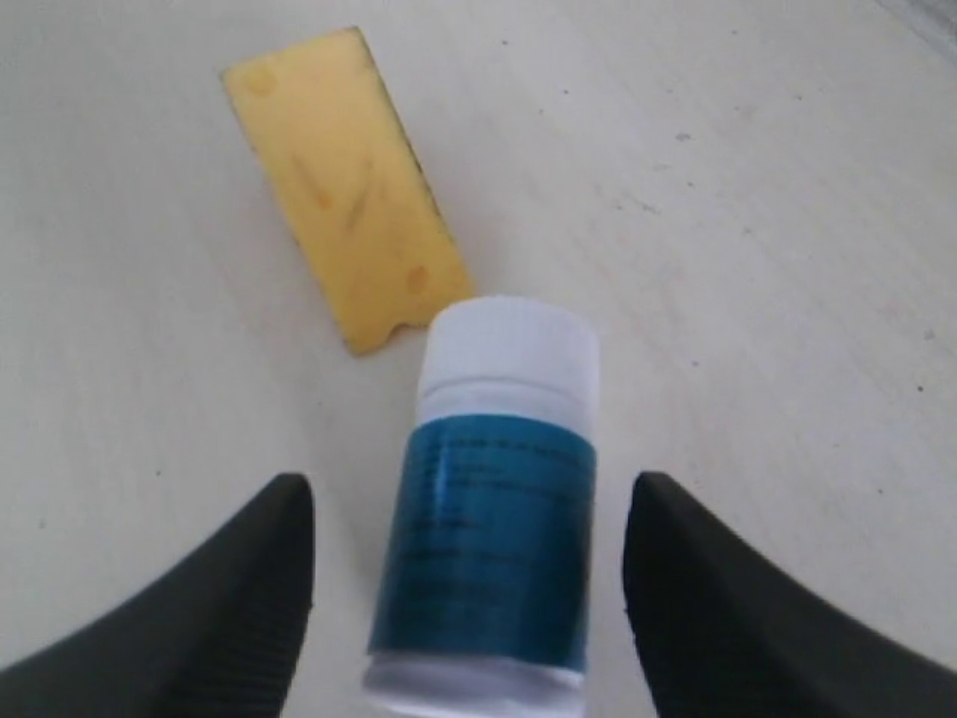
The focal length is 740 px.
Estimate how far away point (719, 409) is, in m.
0.169
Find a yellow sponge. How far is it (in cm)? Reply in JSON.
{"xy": [343, 180], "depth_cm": 17.0}
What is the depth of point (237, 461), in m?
0.168
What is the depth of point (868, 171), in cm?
20.3
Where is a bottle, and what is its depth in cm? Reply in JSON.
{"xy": [494, 509], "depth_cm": 10.9}
